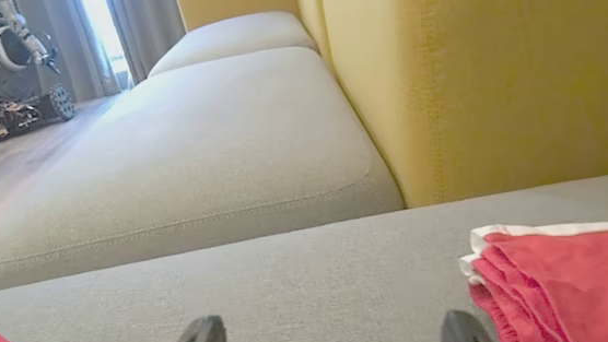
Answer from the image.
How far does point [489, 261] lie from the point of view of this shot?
27.3 cm.
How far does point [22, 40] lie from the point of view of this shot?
334.5 cm.
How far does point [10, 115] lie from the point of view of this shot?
325.6 cm.
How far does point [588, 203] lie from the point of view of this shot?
43.0 cm.
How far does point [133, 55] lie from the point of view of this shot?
383.2 cm.
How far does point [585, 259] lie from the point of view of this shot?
26.5 cm.
